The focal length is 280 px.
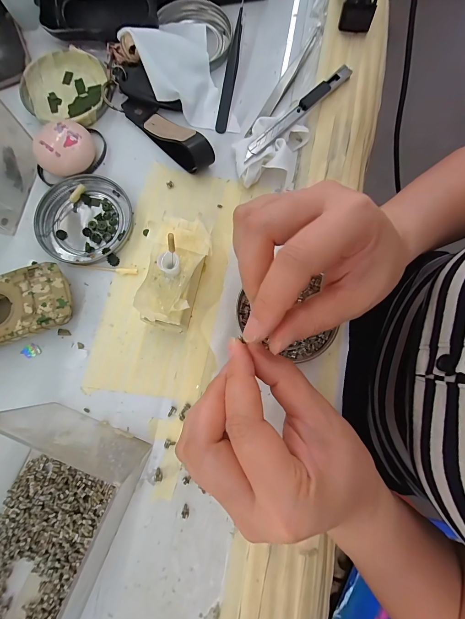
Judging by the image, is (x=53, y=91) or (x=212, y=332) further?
(x=53, y=91)

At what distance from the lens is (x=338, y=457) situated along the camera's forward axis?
13.5 cm

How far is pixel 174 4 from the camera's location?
10.77 inches

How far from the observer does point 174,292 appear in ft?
0.654

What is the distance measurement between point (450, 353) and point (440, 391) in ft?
0.089

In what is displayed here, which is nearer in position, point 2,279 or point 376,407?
point 2,279

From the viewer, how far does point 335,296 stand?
0.147 meters

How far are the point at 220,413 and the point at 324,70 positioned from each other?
13.07 inches

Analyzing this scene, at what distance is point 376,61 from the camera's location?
0.902ft

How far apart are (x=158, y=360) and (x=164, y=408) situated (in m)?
0.037

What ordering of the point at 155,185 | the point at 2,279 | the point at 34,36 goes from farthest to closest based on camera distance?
the point at 34,36 → the point at 155,185 → the point at 2,279

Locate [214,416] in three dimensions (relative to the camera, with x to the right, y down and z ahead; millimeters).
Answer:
(-9, 50, 132)

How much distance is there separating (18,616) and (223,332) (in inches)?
9.24

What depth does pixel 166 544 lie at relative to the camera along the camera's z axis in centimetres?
20.2

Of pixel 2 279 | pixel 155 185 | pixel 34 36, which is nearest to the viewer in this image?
pixel 2 279

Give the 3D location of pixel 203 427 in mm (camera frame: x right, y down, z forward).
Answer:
(-13, 54, 129)

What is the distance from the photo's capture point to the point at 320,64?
0.275 m

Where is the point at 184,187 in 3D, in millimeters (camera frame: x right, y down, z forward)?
(-43, -109, 249)

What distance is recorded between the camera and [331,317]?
0.146 metres

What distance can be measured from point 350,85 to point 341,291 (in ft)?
0.766

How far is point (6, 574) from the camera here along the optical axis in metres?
0.192

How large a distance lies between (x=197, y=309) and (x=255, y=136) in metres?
0.160

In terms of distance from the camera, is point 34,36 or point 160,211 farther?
point 34,36
